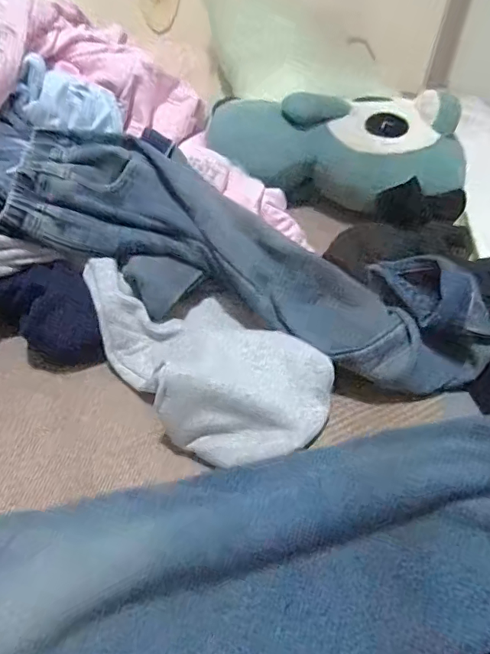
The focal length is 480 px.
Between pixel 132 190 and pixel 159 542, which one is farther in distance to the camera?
pixel 132 190

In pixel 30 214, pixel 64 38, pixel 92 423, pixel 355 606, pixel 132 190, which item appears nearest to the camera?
pixel 355 606

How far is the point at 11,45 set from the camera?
0.742m

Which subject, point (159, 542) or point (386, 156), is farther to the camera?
point (386, 156)

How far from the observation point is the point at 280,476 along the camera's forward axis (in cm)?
41.1

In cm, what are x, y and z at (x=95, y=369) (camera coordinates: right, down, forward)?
(-17.4, 5.1, 54.8)

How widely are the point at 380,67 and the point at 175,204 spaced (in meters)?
1.512

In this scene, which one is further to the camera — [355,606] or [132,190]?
[132,190]

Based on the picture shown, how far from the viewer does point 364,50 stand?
5.977 feet

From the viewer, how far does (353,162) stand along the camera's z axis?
93.2 centimetres

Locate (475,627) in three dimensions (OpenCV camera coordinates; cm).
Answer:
(16.8, 21.9, 32.7)

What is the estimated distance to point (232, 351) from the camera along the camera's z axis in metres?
0.508

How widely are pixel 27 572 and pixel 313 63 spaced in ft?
6.369

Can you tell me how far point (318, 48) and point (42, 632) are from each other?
6.581ft

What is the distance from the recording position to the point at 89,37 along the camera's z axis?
92.7 centimetres

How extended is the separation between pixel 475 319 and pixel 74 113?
64.2 cm

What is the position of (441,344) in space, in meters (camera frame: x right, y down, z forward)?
(0.222, 0.023, 0.551)

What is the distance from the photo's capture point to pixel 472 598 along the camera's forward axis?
0.343m

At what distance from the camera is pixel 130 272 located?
584mm

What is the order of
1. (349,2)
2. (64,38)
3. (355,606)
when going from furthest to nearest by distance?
(349,2)
(64,38)
(355,606)

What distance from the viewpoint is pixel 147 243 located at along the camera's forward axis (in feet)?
1.958

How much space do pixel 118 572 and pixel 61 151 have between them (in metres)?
0.482

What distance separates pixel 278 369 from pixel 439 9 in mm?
1697
